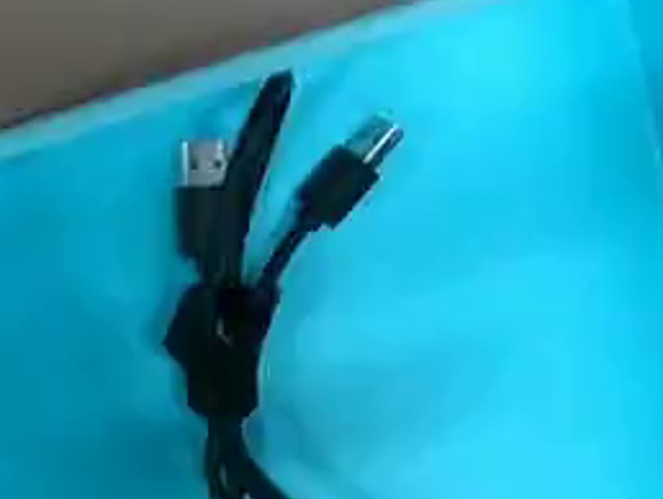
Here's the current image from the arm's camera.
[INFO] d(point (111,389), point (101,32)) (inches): 4
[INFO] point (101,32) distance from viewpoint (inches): 10
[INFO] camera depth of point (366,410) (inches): 11
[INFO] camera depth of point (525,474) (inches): 12
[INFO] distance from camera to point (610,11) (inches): 11
